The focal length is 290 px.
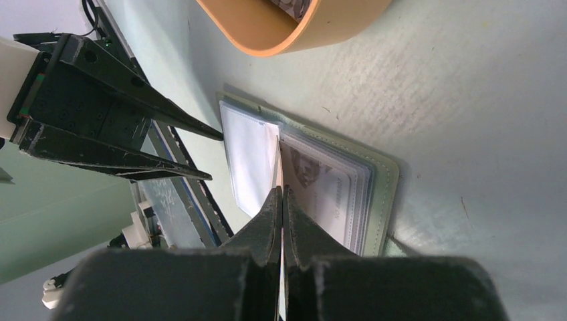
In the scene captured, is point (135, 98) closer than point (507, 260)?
No

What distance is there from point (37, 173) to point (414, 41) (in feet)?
5.676

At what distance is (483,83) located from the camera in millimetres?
88

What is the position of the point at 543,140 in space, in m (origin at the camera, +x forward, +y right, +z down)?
(0.081, 0.073, -0.006)

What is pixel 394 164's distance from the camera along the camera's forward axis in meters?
0.124

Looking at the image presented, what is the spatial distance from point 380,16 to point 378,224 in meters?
0.090

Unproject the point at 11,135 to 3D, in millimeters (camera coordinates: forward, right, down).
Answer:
(180, -173, -16)

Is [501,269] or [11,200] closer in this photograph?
[501,269]

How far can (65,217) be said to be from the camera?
1.599 metres

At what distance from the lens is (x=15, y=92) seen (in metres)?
0.175

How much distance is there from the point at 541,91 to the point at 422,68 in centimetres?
3.5

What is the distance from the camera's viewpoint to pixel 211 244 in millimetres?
404

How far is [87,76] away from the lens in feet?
0.622

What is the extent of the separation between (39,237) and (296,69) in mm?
2058

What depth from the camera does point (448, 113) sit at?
9.9 centimetres

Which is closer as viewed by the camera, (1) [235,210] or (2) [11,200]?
(1) [235,210]

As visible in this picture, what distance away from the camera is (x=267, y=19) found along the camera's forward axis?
0.123 m
